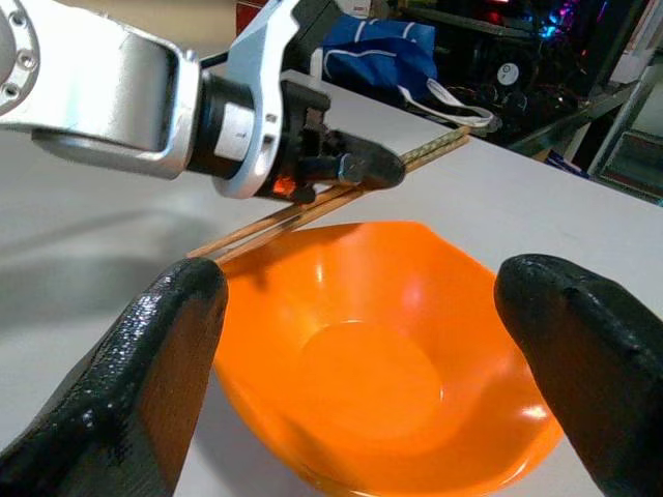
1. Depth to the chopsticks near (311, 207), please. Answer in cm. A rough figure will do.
26 centimeters.
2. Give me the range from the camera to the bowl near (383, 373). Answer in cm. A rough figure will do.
25 centimeters.
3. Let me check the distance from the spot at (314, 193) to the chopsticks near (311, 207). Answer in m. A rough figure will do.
0.02 meters.
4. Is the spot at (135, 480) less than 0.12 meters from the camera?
Yes.
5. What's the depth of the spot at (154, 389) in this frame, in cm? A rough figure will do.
6 centimeters.
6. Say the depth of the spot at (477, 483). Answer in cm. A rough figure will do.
15 centimeters.
